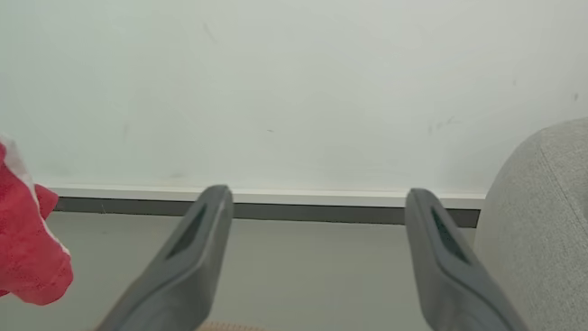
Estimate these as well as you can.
The camera sees the spot at pixel column 507, row 23 at a depth of 23.5 inches.
The scene depth at the spot at pixel column 445, row 116 is 27.2 inches.
Looking at the spot at pixel column 169, row 329 and the spot at pixel column 190, row 82, what sits nearer the lens is the spot at pixel column 169, row 329.
The Euclidean distance from the spot at pixel column 469, row 59 to the spot at pixel column 445, row 116 measures 3.8 inches.
Of the spot at pixel column 148, row 315 and the spot at pixel column 469, row 59, the camera is closer to the spot at pixel column 148, row 315.
In camera coordinates, the spot at pixel column 329, row 243 has a depth of 31.7 inches.
